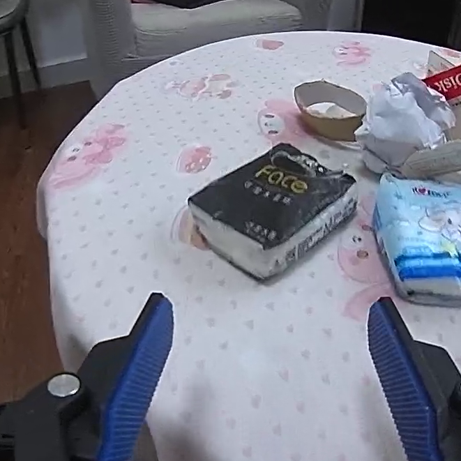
Would moving the brown tape roll at x=330, y=109 a bit to the left, as the camera sees it, bring it sideways closer to the blue tissue pack at x=439, y=238? Answer: no
Suppose a light puff of air blows the black tissue pack at x=271, y=207 slightly toward the camera's left. Do the black tissue pack at x=271, y=207 and the blue tissue pack at x=439, y=238 end up closer together or further apart? Answer: further apart
If the photo were a map with north at the top, would the blue tissue pack at x=439, y=238 be north of the brown tape roll at x=330, y=109? Answer: no
Sliding the camera sideways to get the brown tape roll at x=330, y=109 out of the shot quickest, which way should it move, right or left? Answer: left
If the brown tape roll at x=330, y=109 were perfectly sharp in this shot, would any blur on the black tissue pack at x=271, y=207 come from it being behind the focus or in front of the focus? Answer: in front of the focus
